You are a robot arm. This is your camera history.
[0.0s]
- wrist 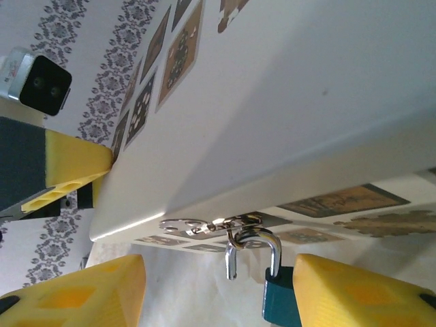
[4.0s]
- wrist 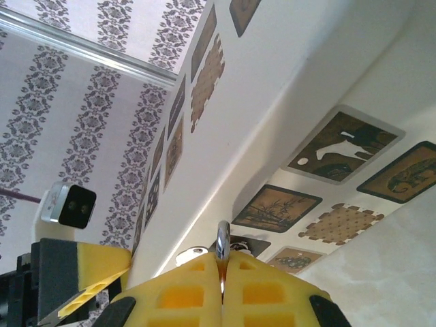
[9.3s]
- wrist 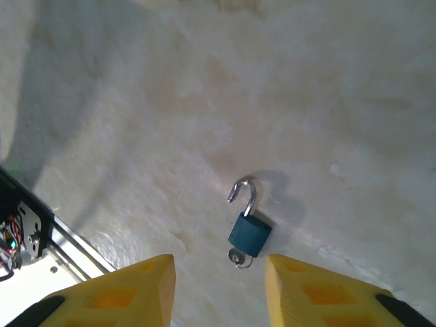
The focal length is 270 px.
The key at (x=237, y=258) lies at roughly 0.206 meters from the camera.
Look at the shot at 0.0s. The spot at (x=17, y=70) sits 0.198 meters from the camera.
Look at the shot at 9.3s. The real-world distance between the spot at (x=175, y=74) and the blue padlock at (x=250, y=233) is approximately 0.134 meters.
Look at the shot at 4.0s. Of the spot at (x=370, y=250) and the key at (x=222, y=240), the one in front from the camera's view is the key at (x=222, y=240).
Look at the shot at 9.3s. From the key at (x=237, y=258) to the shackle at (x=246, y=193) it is 0.052 meters.
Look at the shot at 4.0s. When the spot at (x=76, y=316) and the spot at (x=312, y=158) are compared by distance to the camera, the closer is the spot at (x=312, y=158).
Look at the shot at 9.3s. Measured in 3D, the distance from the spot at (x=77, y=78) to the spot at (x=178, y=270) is 0.213 meters.
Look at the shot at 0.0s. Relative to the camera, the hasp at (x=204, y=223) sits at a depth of 0.091 meters.
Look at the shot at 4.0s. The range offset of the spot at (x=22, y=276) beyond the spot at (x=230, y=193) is 0.115 meters.
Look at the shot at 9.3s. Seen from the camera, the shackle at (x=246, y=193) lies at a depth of 0.195 meters.
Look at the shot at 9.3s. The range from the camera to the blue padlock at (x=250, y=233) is 0.187 meters.
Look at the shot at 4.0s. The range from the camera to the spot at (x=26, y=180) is 0.622 meters.
